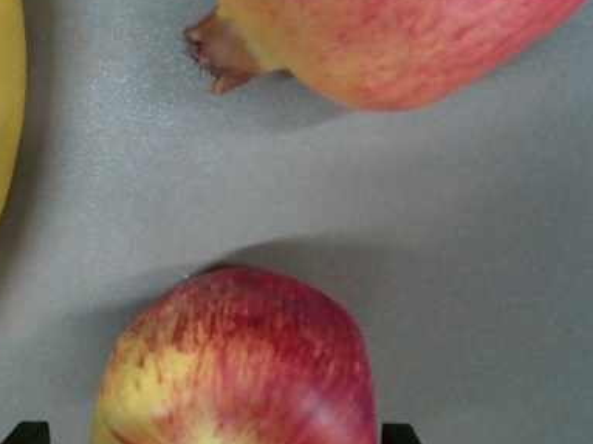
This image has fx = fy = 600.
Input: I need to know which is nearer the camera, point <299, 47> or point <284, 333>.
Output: For point <299, 47> versus point <284, 333>, closer to the camera is point <299, 47>.
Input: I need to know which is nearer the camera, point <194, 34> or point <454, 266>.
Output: For point <194, 34> versus point <454, 266>, closer to the camera is point <194, 34>.
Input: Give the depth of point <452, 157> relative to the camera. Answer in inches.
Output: The distance between the lens and point <452, 157> is 6.5 inches.
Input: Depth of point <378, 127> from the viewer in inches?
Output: The depth at point <378, 127> is 6.4 inches.
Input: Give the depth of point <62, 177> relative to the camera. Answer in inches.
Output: The estimated depth of point <62, 177> from the camera is 6.6 inches.
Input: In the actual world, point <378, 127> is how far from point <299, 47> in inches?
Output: The segment joining point <378, 127> and point <299, 47> has a length of 2.5 inches.
